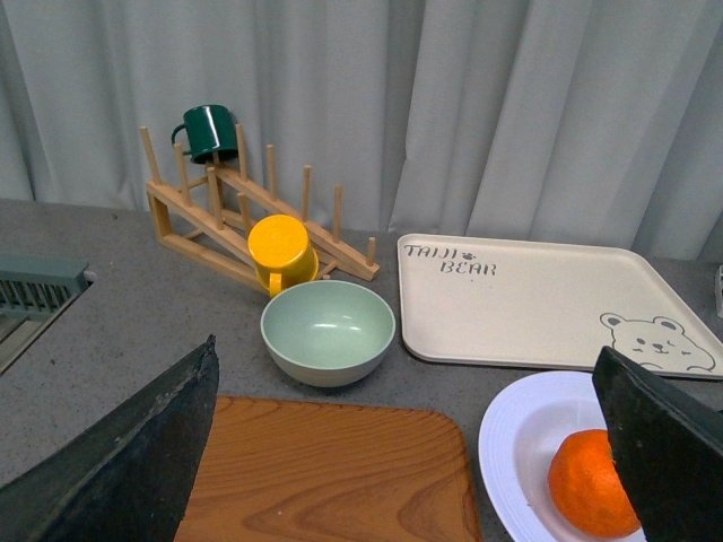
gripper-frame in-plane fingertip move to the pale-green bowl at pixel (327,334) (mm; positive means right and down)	[-48, 247]
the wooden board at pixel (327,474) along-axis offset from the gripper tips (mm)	160
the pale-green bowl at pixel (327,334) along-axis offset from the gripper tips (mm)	334
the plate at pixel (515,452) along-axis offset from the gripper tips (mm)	181
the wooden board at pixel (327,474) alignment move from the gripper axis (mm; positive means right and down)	[-38, 258]
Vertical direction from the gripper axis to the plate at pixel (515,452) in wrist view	down
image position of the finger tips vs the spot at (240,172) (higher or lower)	lower
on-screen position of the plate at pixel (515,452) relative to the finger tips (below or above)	below
